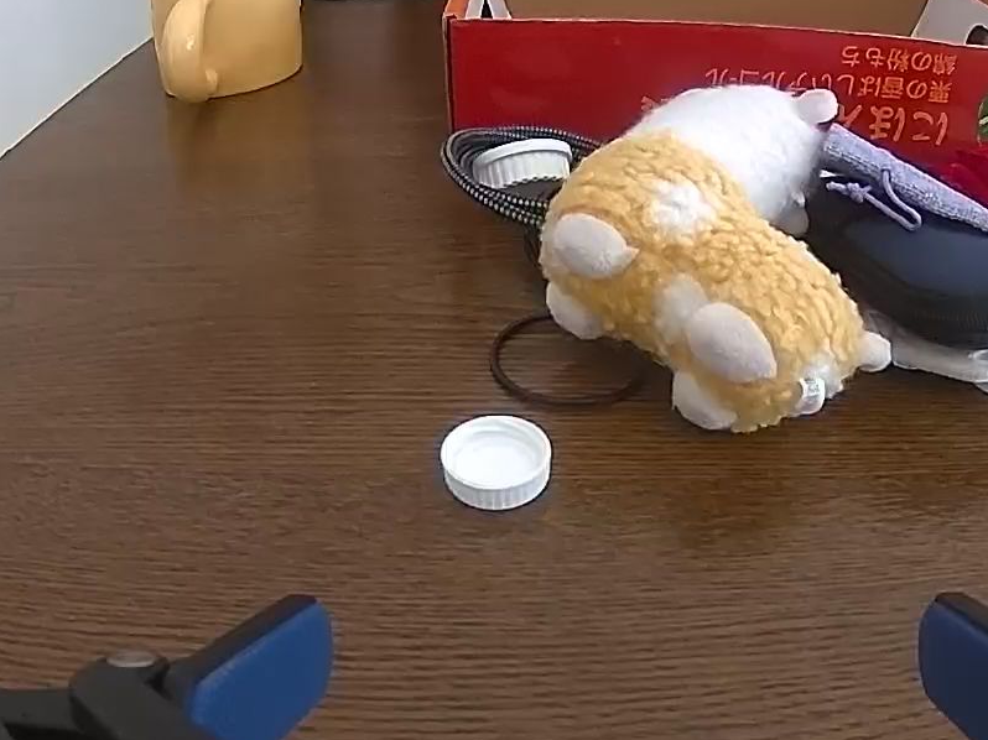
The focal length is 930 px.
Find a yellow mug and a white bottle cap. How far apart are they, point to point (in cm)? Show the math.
Yellow mug: at (222, 14), depth: about 47.5 cm
White bottle cap: at (497, 456), depth: about 24.9 cm
Difference in the image plane: about 30.8 cm
Depth difference = 47.5 - 24.9 = 22.6 cm
Distance = sqrt(difference in the image plane^2 + depth difference^2) = sqrt(30.8^2 + 22.6^2) = 38.2 cm
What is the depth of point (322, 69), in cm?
54.8
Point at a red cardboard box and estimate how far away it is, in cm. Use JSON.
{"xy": [559, 36], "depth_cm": 38.8}
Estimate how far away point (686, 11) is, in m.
0.601
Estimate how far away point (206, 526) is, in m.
0.233
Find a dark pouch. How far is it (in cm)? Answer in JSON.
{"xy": [951, 282], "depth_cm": 26.6}
